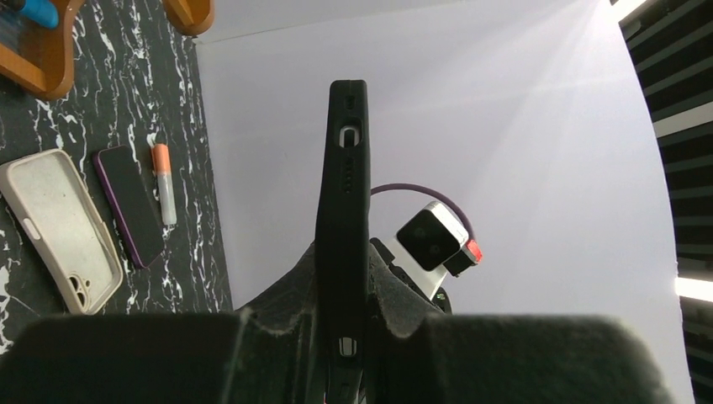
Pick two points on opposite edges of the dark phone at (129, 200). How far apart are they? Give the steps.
Real size ≈ 14.4 cm
Edges: (109, 148), (152, 260)
Size in pixels = √((152 - 109)² + (260 - 148)²) = 120 px
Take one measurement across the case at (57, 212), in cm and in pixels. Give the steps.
Real size ≈ 15.2 cm
Edges: (25, 157), (107, 299)
Size in pixels = √((107 - 25)² + (299 - 157)²) = 164 px
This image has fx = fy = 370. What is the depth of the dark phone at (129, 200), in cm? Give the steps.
Depth = focal length × real size / size in pixels = 370 × 14.4 / 120 = 44.4 cm
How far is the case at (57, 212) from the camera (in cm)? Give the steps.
Depth = focal length × real size / size in pixels = 370 × 15.2 / 164 = 34.3 cm
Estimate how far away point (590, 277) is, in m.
0.77
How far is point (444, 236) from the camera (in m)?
0.28
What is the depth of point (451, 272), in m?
0.29
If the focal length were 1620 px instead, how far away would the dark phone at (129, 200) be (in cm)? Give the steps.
Depth = focal length × real size / size in pixels = 1620 × 14.4 / 120 = 194.4 cm
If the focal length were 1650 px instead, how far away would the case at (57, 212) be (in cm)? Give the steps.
Depth = focal length × real size / size in pixels = 1650 × 15.2 / 164 = 152.9 cm
